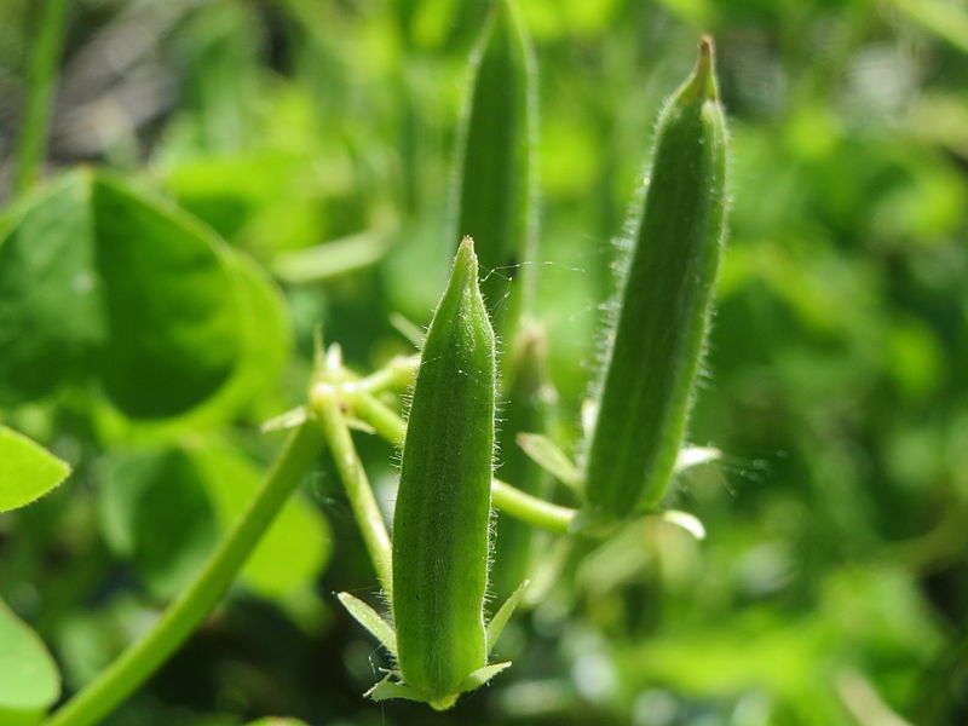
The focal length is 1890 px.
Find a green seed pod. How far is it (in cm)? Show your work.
Location: (661, 303)
Edge pixels: (621, 513), (712, 45)
Span in pixels = sqrt((712 - 621)**2 + (513 - 45)**2) = 477 px
Actual span ~ 1.4 cm
Depth = focal length * actual span / span in pixels = 1890 * 1.4 / 477 = 5.5 cm
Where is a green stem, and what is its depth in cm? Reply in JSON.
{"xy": [500, 488], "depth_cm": 5.5}
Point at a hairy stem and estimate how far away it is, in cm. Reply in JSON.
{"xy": [353, 479], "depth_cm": 5.4}
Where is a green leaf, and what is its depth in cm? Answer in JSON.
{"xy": [161, 304], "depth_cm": 6.8}
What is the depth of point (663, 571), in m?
0.098
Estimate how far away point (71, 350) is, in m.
0.068
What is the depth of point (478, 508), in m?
0.050
